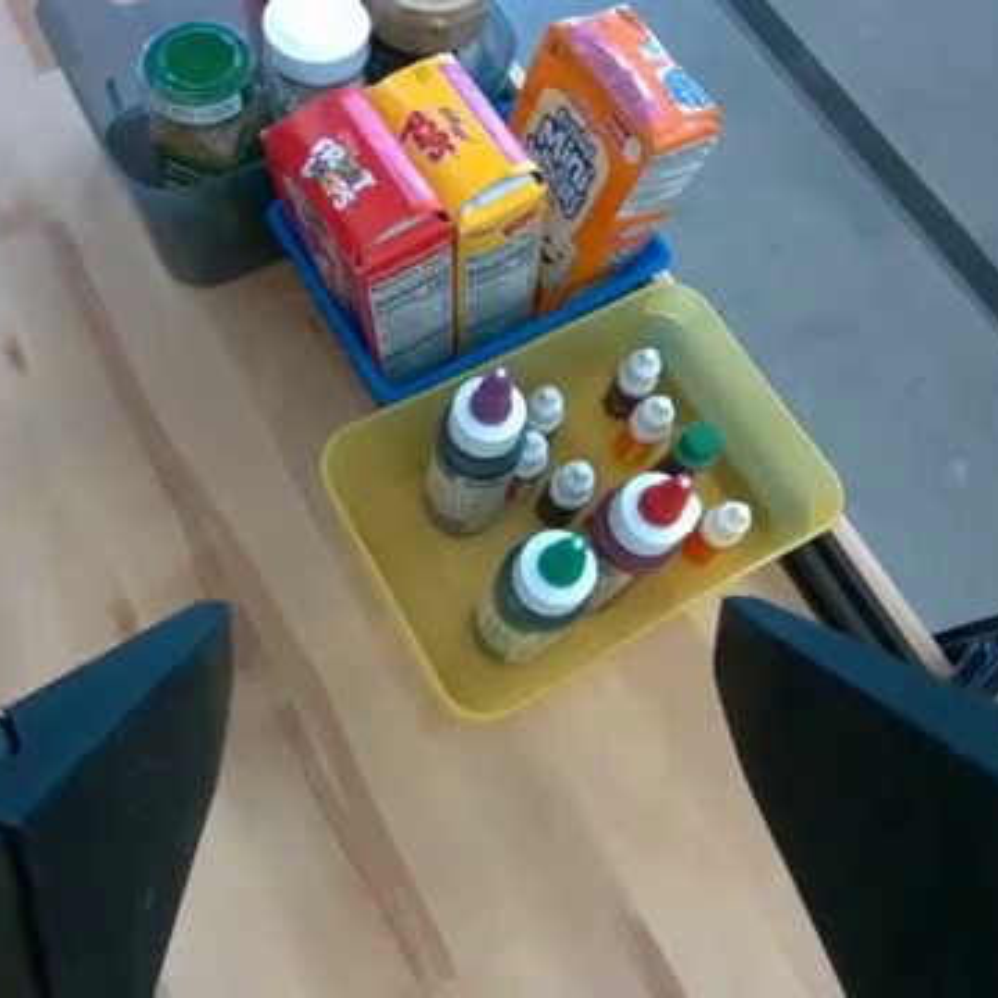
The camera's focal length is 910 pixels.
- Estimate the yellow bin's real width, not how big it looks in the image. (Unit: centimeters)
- 18.8 cm
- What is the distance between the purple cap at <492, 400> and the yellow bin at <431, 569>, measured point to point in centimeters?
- 11.3 cm
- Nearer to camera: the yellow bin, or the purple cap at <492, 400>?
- The purple cap
